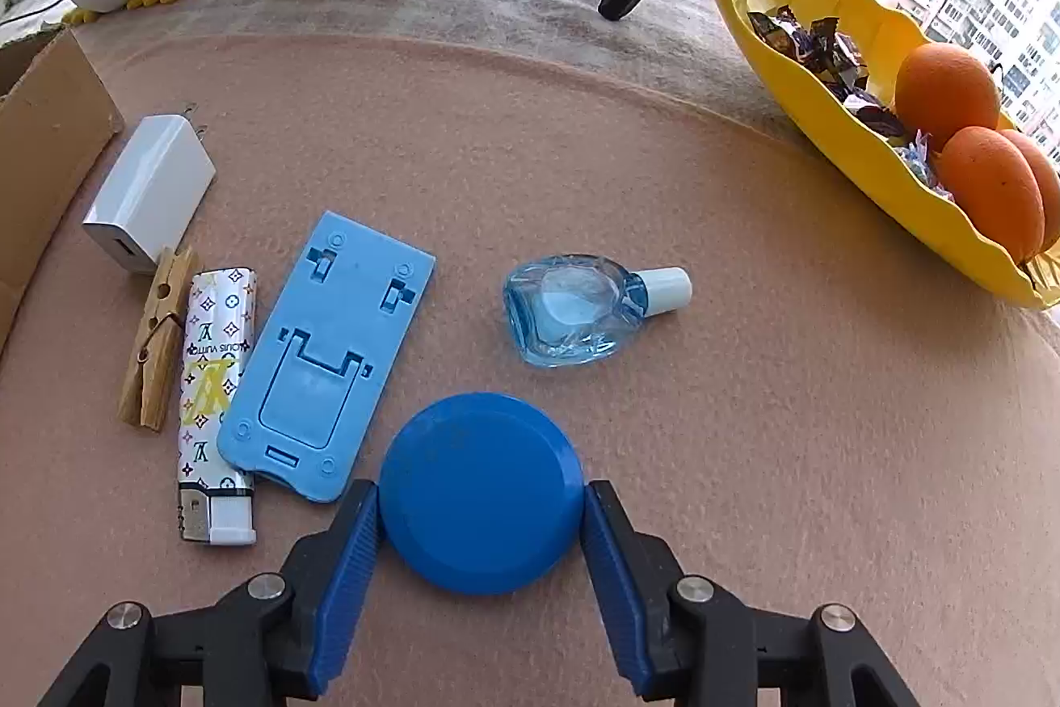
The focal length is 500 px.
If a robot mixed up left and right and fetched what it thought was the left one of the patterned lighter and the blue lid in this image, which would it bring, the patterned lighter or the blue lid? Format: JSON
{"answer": "the blue lid"}

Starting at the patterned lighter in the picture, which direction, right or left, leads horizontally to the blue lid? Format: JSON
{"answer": "right"}

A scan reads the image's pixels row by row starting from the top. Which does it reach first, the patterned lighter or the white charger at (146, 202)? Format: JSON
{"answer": "the white charger"}

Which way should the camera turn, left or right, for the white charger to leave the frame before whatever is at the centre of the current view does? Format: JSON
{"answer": "right"}

